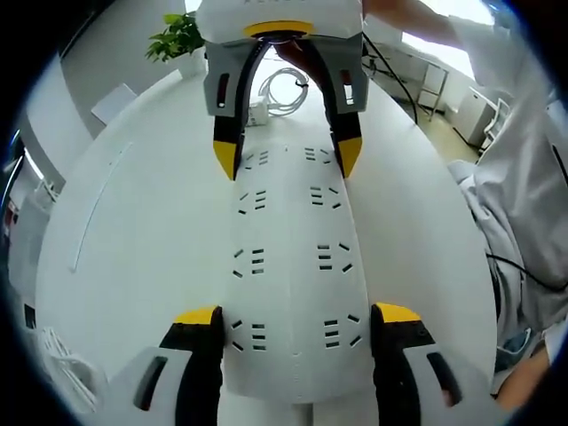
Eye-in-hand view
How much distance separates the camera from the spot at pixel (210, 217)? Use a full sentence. The estimated depth of the spot at pixel (210, 217) from the camera is 16.4 cm.
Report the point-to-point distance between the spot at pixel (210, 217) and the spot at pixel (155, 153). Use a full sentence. The actual distance between the spot at pixel (210, 217) and the spot at pixel (155, 153) is close to 19.6 cm.
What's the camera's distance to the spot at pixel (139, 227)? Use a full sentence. From the lens, the spot at pixel (139, 227) is about 16.4 cm away.
